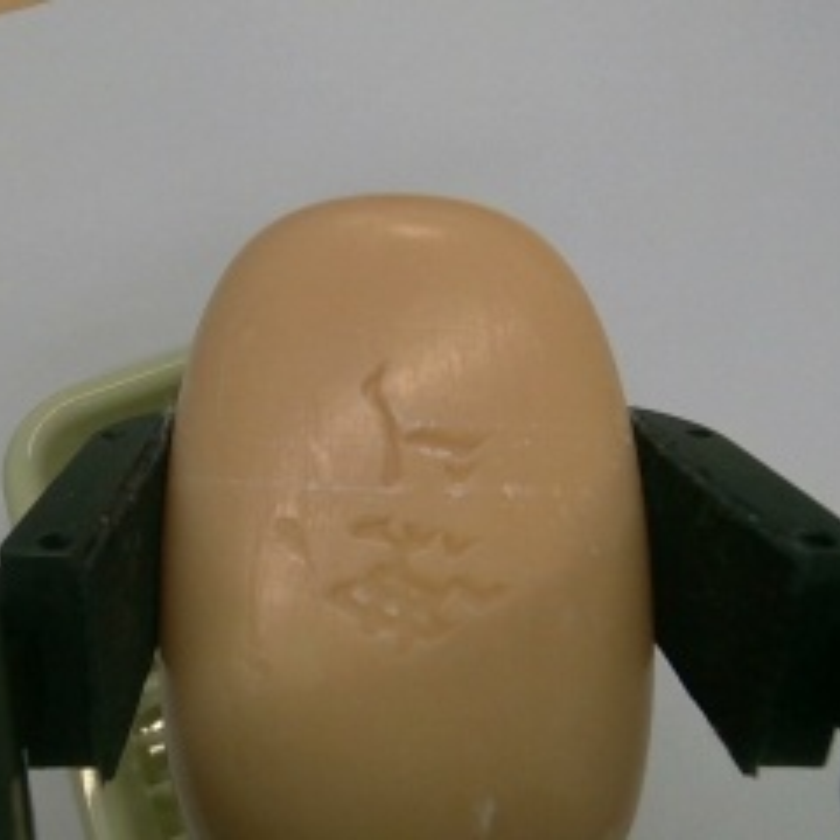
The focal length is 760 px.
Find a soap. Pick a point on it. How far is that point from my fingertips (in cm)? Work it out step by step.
Where the fingertips would meet: at (380, 470), depth ≈ 11.4 cm
Soap: at (404, 572), depth ≈ 7.4 cm
Ahead = object depth − fingertip depth = 7.4 − 11.4 = -4.0 cm
Right of the fingertips ≈ -0.1 cm
Down from the fingertips ≈ 0.7 cm
Straight-line distance = √(ahead² + right² + down²) = √((-4.0)² + (-0.1)² + 0.7²) = 4.1 cm
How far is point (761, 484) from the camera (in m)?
0.076
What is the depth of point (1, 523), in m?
0.186
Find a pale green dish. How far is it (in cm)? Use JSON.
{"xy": [120, 799], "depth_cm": 13.0}
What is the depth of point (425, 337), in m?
0.083
